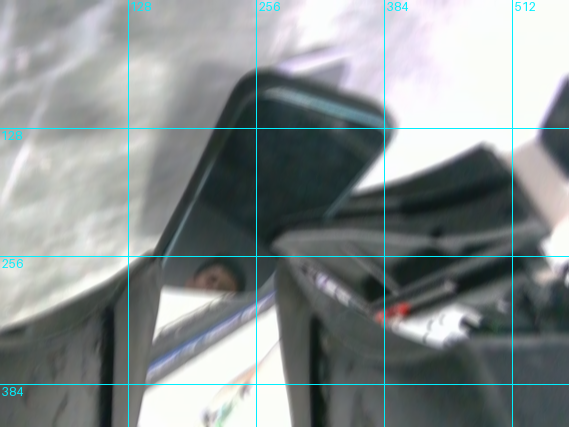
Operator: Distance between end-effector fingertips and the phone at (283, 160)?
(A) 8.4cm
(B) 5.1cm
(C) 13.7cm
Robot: B
